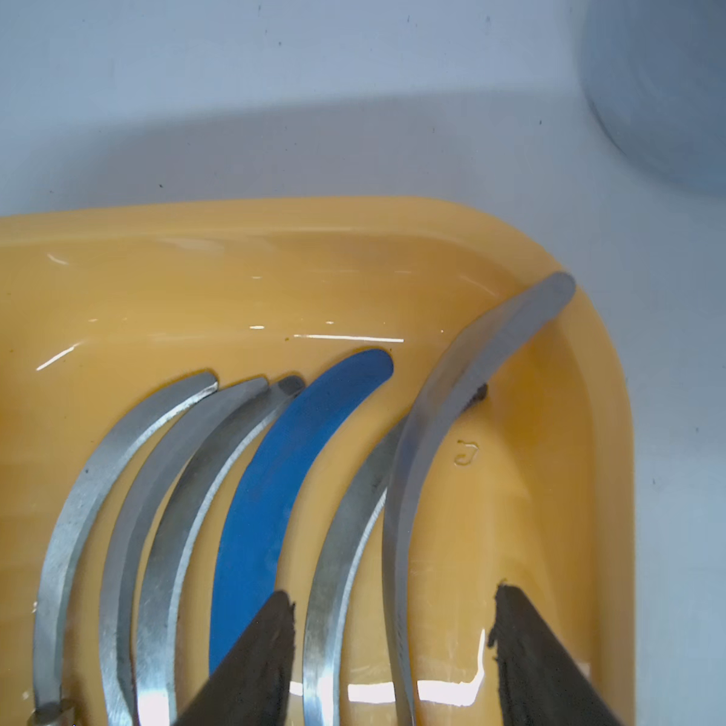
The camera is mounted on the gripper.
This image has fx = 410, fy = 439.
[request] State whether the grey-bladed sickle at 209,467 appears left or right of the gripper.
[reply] I'd say left.
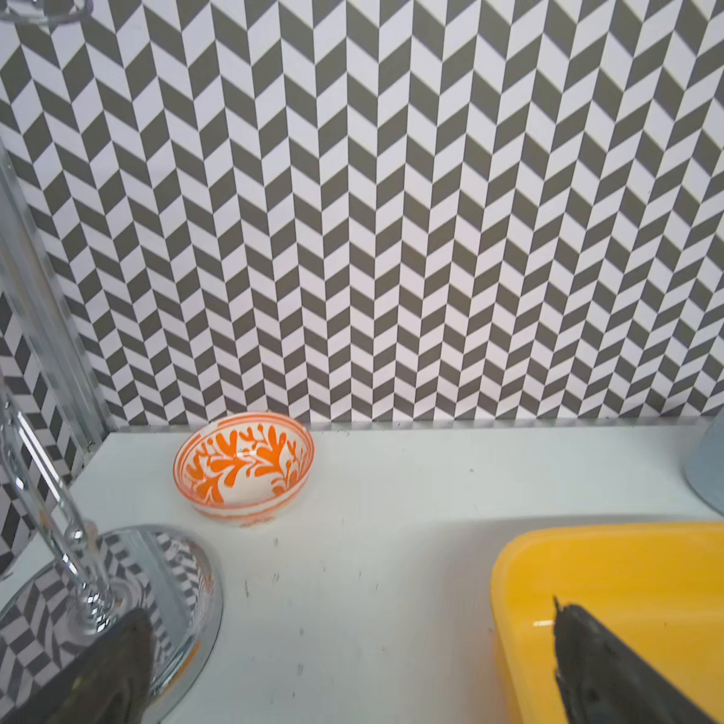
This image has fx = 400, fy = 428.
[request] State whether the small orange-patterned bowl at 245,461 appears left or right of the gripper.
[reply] I'd say left.
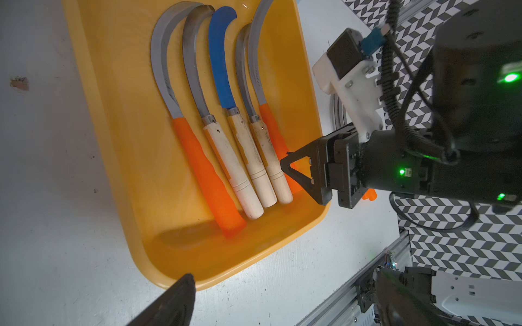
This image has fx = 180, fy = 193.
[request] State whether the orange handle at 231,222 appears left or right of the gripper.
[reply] I'd say left.
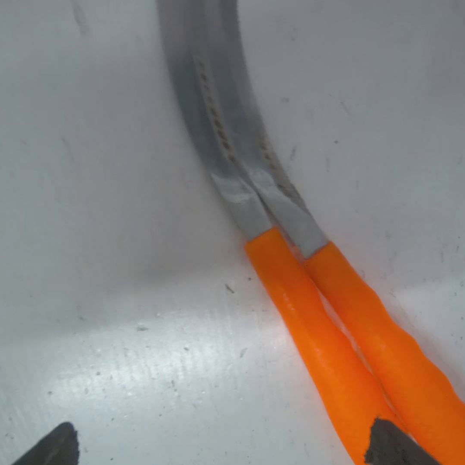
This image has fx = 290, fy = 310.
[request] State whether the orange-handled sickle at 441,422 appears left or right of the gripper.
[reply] I'd say right.
